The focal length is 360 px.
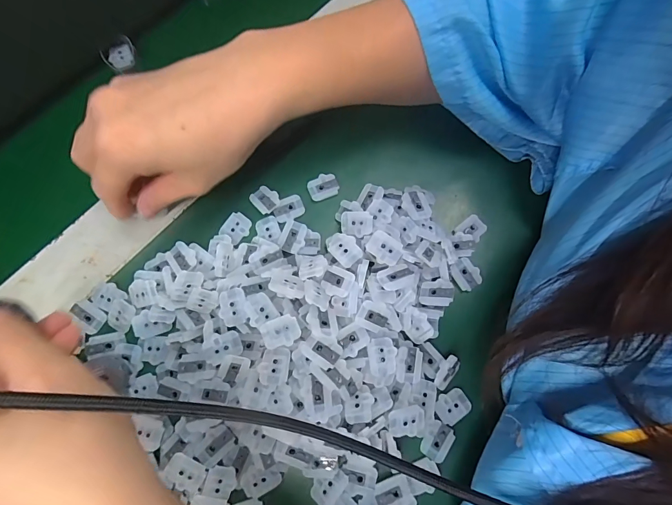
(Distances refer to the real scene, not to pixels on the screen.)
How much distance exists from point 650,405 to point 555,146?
0.603ft

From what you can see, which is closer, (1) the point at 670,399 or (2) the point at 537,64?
(1) the point at 670,399

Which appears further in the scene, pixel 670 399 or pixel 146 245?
pixel 146 245

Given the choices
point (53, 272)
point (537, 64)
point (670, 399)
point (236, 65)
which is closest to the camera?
point (670, 399)

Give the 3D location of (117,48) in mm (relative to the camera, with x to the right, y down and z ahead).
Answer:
(-178, -166, 294)

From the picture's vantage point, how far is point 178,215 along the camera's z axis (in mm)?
256

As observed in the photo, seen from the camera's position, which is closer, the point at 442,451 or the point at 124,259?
the point at 442,451

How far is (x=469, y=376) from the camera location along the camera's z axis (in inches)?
9.22

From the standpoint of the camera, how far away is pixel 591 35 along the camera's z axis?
19.7cm

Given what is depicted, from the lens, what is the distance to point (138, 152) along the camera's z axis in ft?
0.584

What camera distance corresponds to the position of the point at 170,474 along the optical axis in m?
0.202

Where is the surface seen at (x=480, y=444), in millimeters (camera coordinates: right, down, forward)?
(87, 116, 218)

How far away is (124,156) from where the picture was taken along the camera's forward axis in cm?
17.7

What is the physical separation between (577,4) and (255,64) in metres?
0.169

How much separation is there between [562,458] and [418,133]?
0.720ft

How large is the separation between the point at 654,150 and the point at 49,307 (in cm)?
34.2

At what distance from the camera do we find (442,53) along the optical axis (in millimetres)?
214

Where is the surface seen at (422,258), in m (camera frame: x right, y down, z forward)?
(0.053, 0.004, 0.223)

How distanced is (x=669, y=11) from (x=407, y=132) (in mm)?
149

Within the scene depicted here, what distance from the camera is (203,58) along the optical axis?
0.622 feet

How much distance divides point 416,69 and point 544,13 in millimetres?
72

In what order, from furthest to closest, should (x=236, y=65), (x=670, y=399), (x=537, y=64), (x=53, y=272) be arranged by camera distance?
(x=53, y=272)
(x=537, y=64)
(x=236, y=65)
(x=670, y=399)

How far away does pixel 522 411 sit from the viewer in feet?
0.632
